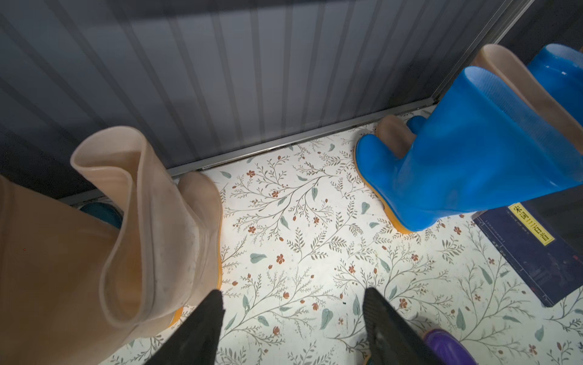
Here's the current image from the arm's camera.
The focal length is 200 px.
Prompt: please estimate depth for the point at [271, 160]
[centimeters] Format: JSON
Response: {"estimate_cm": 50.1}

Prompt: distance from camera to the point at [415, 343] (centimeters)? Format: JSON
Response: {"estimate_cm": 6.2}

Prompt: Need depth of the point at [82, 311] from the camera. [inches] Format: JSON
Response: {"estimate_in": 7.4}

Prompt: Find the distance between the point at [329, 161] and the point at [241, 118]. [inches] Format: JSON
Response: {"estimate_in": 9.1}

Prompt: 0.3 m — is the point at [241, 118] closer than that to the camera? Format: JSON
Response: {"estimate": false}

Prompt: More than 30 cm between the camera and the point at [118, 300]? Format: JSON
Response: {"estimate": false}

